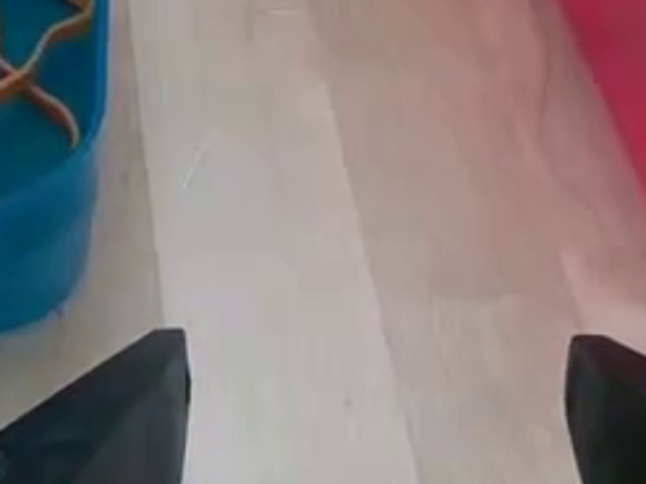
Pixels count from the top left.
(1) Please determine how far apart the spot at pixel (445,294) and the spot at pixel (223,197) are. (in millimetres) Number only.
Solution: 55
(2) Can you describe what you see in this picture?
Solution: Two dark gripper fingers are over a pale, wood-look surface, with a blue container holding something thin and orange-brown at the left and part of a bright pinkish-red object at the upper right.
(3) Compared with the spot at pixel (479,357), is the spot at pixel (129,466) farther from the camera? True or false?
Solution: false
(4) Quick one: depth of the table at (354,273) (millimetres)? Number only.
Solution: 191
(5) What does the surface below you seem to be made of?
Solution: It looks like pale wood or a wood-effect laminate.
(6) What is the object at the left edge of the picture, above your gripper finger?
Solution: A blue container
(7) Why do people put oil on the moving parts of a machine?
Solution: Oil reduces friction, so the parts move smoothly and wear out more slowly.
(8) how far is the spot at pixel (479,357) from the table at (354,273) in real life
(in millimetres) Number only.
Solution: 33
